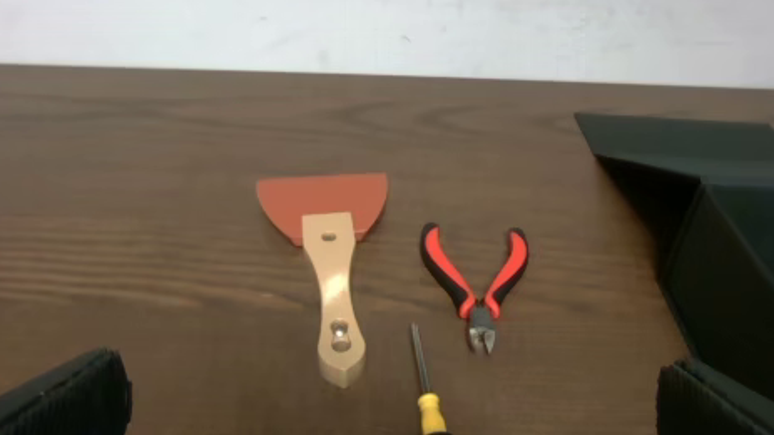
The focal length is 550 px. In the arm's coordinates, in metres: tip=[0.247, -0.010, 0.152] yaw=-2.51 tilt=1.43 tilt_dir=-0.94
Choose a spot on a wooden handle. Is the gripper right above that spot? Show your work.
Wooden handle: pixel (328, 226)
Where the gripper would land: below the picture
Error right in the picture ≈ -0.041 m
Error up in the picture ≈ 0.229 m
Picture right, in the arm's axes = (cos(yaw), sin(yaw)) = (cos(-2.51), sin(-2.51)) = (-0.807, -0.590)
Picture up, in the arm's axes = (-sin(yaw), cos(yaw)) = (0.590, -0.807)
Move = error right · picture right + error up · picture up = -0.041 · (-0.807, -0.590) + 0.229 · (0.590, -0.807) = (0.168, -0.161) m
Goal = tip + move = (0.247, -0.010) + (0.168, -0.161) = (0.415, -0.171) m
Distance to move = √(0.168² + (-0.161)²) = 0.233 m
Lined up (within 0.02 m)? 0.233 ≥ 0.02, so no
